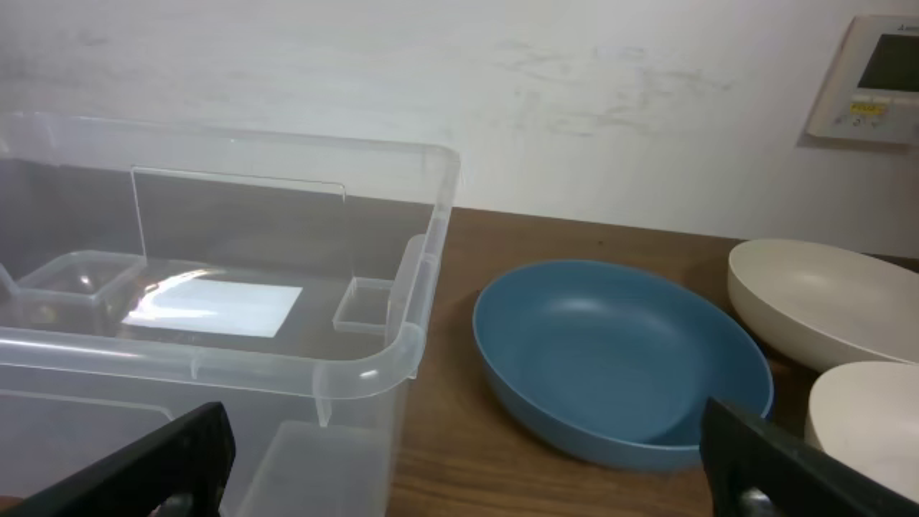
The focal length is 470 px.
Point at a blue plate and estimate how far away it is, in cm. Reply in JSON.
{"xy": [610, 351], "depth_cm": 37.6}
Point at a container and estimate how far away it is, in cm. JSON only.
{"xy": [221, 253], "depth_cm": 44.3}
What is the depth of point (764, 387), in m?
0.284
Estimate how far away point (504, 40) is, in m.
0.530
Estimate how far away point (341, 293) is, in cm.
42.3
